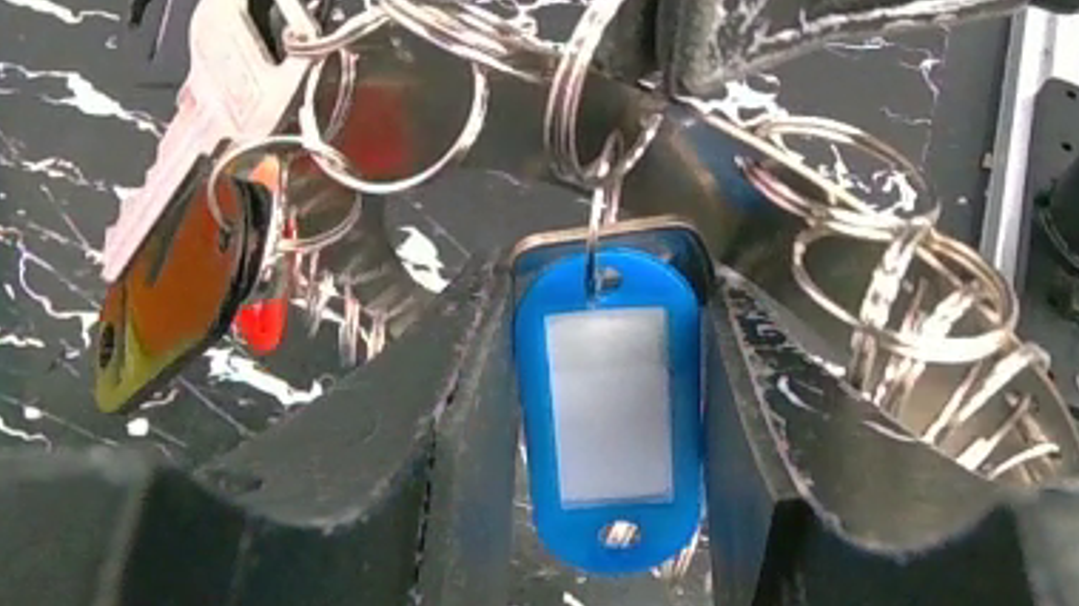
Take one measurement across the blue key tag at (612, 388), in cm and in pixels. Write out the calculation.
Actual size ~ 4.2 cm
Opposite edges: (612, 226), (612, 573)
Size in pixels = 573 - 226 = 347 px
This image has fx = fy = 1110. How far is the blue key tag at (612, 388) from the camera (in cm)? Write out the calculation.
Distance = focal length * actual size / size in pixels = 1110 * 4.2 / 347 = 13.4 cm
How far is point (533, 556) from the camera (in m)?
0.394
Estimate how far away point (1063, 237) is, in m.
0.514
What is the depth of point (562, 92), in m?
0.115
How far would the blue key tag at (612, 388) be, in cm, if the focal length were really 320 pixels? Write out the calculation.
Distance = focal length * actual size / size in pixels = 320 * 4.2 / 347 = 3.9 cm
